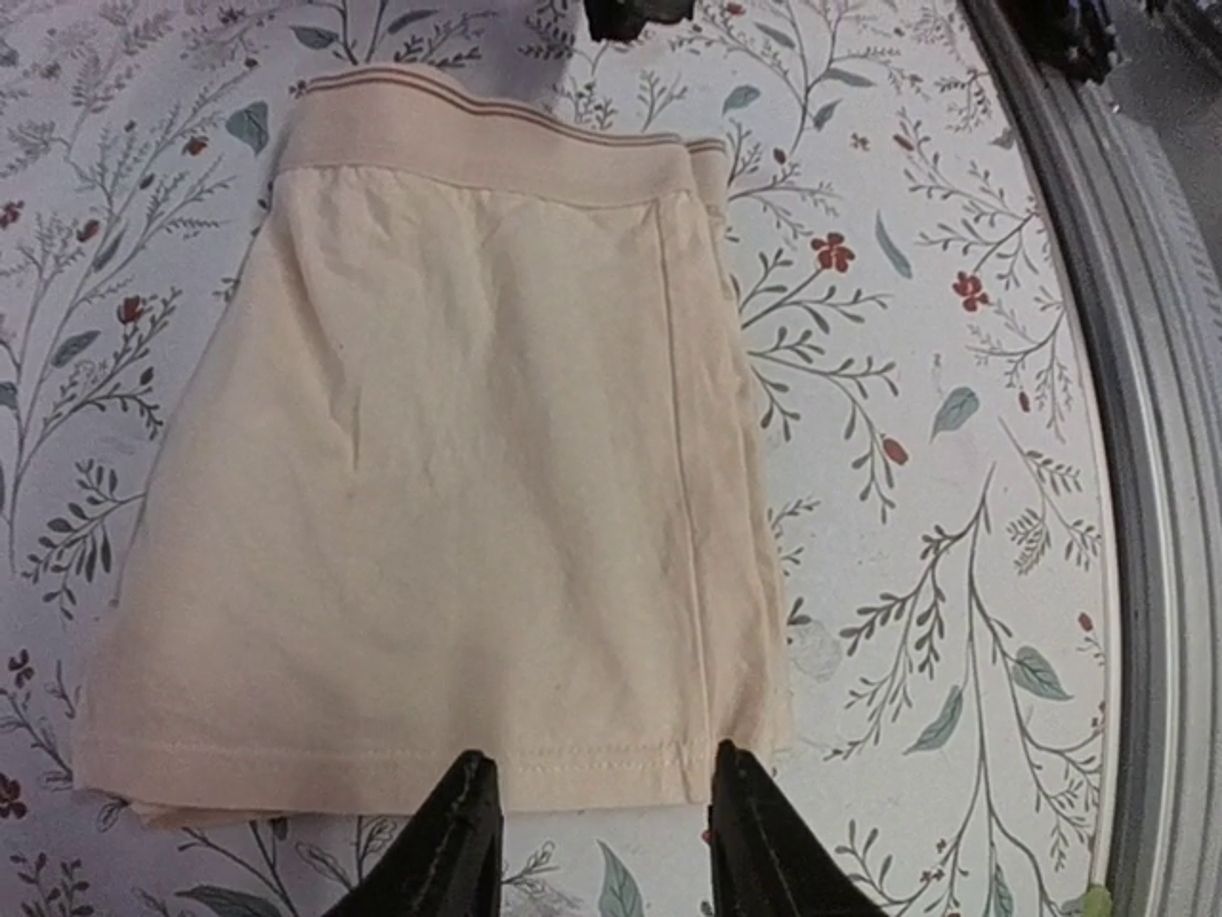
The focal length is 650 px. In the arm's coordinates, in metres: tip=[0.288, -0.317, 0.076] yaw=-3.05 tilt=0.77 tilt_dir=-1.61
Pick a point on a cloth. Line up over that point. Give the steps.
Cloth: at (455, 516)
Where the gripper would land: (574, 730)
Gap right in the picture ≈ -0.034 m
Gap up in the picture ≈ 0.057 m
Picture right, in the arm's axes = (cos(yaw), sin(yaw)) = (cos(-3.05), sin(-3.05)) = (-0.996, -0.091)
Picture up, in the arm's axes = (-sin(yaw), cos(yaw)) = (0.091, -0.996)
Move = gap right · picture right + gap up · picture up = -0.034 · (-0.996, -0.091) + 0.057 · (0.091, -0.996) = (0.039, -0.054) m
Goal = tip + move = (0.288, -0.317) + (0.039, -0.054) = (0.327, -0.371) m
Length of the move = √(0.039² + (-0.054)²) = 0.067 m
Lined up to begin with (within 0.02 m)? 0.067 ≥ 0.02, so no
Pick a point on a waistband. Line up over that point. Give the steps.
Waistband: at (409, 119)
Where the gripper would land: (574, 730)
Gap right in the picture ≈ -0.058 m
Gap up in the picture ≈ 0.179 m
Picture right, in the arm's axes = (cos(yaw), sin(yaw)) = (cos(-3.05), sin(-3.05)) = (-0.996, -0.091)
Picture up, in the arm's axes = (-sin(yaw), cos(yaw)) = (0.091, -0.996)
Move = gap right · picture right + gap up · picture up = -0.058 · (-0.996, -0.091) + 0.179 · (0.091, -0.996) = (0.074, -0.173) m
Goal = tip + move = (0.288, -0.317) + (0.074, -0.173) = (0.362, -0.490) m
Length of the move = √(0.074² + (-0.173)²) = 0.188 m
Lined up to begin with (within 0.02 m)? 0.188 ≥ 0.02, so no
